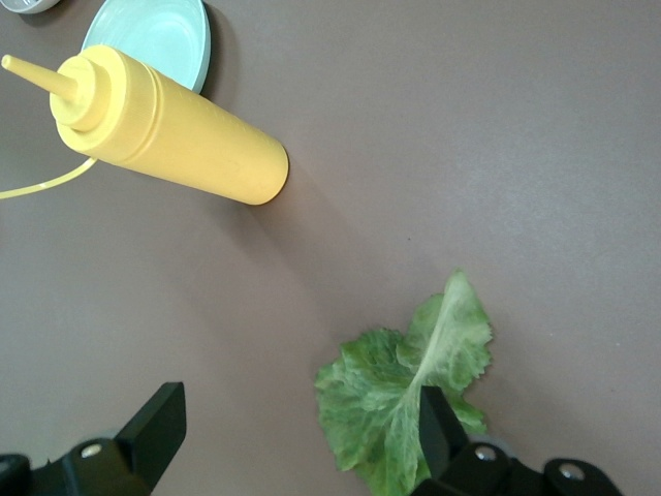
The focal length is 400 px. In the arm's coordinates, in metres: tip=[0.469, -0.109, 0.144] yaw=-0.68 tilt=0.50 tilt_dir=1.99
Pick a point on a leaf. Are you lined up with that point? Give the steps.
Leaf: pixel (410, 405)
Where the gripper would land: (399, 350)
Offset right in the image ≈ 0.008 m
Offset up in the image ≈ -0.037 m
Image right, in the arm's axes = (cos(yaw), sin(yaw)) = (cos(-0.68), sin(-0.68)) = (0.778, -0.629)
Image up, in the arm's axes = (-sin(yaw), cos(yaw)) = (0.629, 0.778)
Move = offset right × image right + offset up × image up = 0.008 × (0.778, -0.629) + (-0.037) × (0.629, 0.778) = (-0.017, -0.034) m
Goal = tip + move = (0.469, -0.109) + (-0.017, -0.034) = (0.452, -0.143) m
Length of the move = √((-0.017)² + (-0.034)²) = 0.038 m
Lined up (within 0.02 m)? 0.038 ≥ 0.02, so no
